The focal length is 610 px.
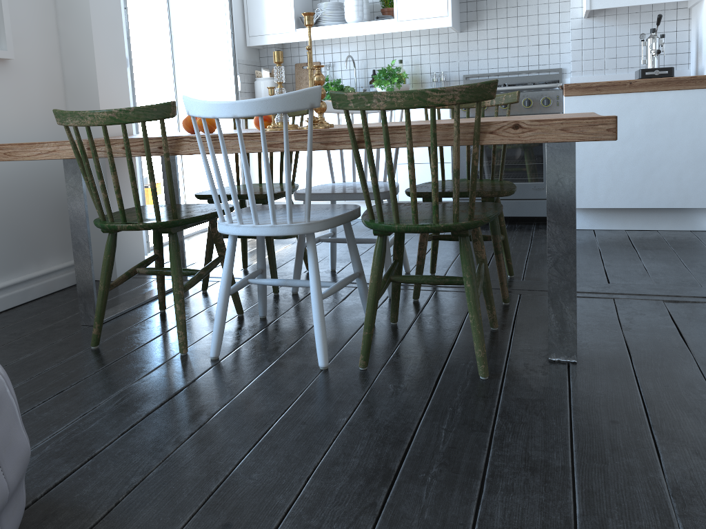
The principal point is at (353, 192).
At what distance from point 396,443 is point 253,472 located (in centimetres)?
33

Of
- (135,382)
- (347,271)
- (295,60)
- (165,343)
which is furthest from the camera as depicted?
(295,60)

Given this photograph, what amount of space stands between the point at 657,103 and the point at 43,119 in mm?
3211

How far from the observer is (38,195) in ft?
9.21

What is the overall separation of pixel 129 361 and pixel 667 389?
159 cm

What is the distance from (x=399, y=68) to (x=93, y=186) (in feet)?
9.17

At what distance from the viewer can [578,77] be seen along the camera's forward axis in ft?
13.6

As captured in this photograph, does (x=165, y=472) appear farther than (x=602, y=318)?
No

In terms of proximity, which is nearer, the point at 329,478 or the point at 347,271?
the point at 329,478

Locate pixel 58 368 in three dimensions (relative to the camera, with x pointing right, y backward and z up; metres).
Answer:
(-0.94, -1.93, -0.56)

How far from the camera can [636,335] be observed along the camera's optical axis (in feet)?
6.46

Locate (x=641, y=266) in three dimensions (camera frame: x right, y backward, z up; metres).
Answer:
(1.32, -2.78, -0.34)

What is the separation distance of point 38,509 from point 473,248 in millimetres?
1379

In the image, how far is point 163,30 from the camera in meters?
4.44

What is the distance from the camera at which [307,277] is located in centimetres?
288

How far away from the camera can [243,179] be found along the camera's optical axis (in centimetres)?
443

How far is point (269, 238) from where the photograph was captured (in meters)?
2.65

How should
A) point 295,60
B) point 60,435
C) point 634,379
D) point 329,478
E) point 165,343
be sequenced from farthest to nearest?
1. point 295,60
2. point 165,343
3. point 634,379
4. point 60,435
5. point 329,478

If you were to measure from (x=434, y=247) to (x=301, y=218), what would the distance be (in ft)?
3.36

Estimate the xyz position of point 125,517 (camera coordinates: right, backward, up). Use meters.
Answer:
(-0.44, -1.18, -0.63)

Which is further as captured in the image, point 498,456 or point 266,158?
point 266,158

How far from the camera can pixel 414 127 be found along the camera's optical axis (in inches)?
66.5

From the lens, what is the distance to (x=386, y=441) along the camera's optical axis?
4.60 feet
